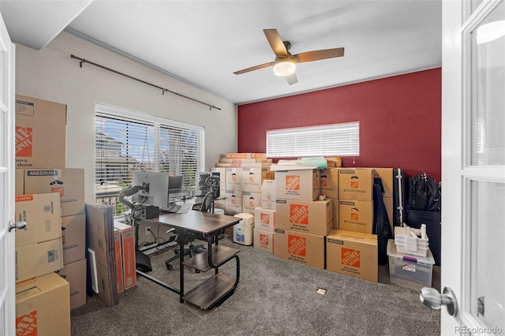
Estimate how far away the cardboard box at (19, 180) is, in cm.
170.7
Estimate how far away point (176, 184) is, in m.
3.09
